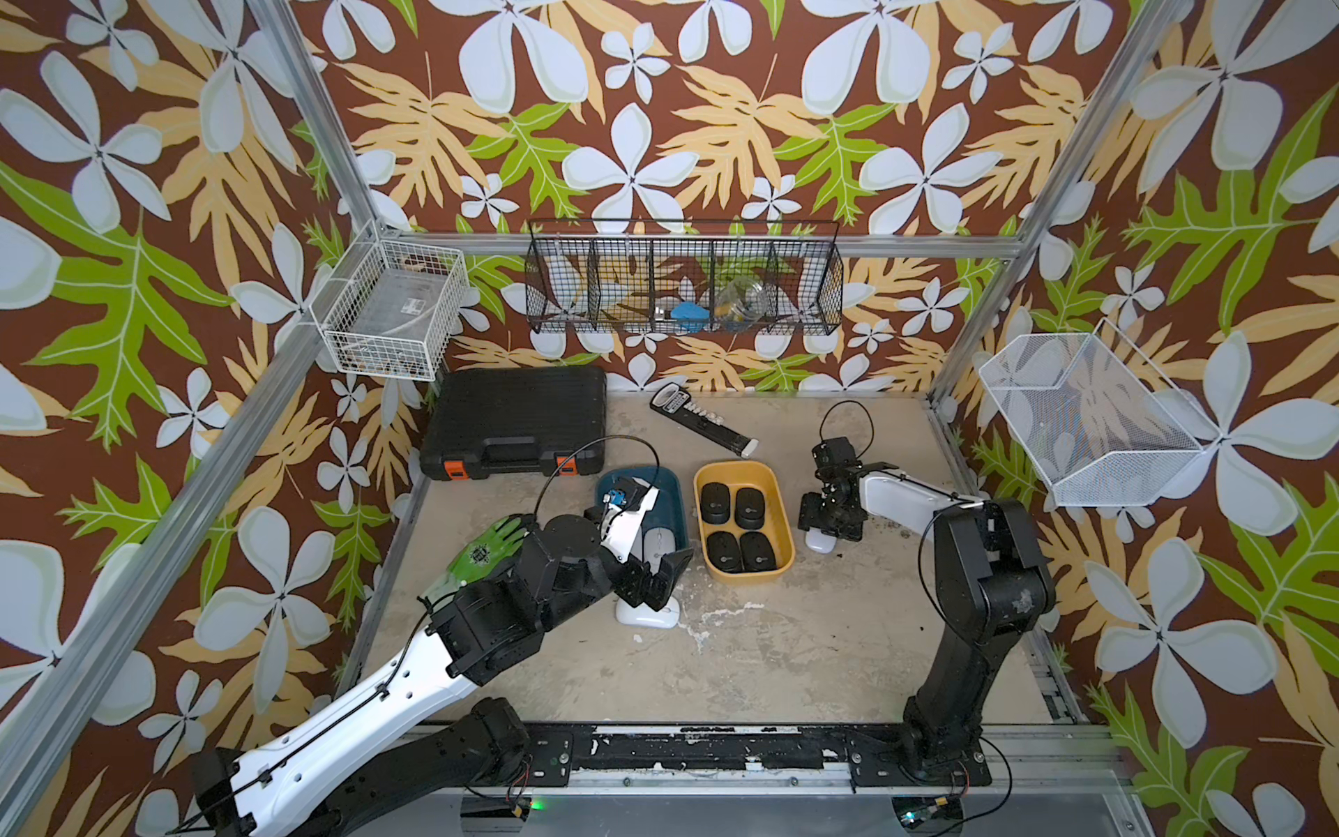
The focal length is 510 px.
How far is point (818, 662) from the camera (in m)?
0.851
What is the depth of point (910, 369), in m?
1.212
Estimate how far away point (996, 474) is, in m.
1.058
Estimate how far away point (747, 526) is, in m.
0.992
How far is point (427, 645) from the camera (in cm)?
46.3
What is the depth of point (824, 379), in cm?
123.4
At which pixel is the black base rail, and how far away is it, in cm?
(855, 754), 75.4 cm
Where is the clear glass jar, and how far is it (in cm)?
(739, 296), 100.4 cm
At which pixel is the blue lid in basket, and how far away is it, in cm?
(690, 317), 95.6 cm
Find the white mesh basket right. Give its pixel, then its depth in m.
(1088, 409), 0.822 m
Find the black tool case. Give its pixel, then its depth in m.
(483, 419), 1.080 m
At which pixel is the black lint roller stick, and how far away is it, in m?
(670, 398), 1.209 m
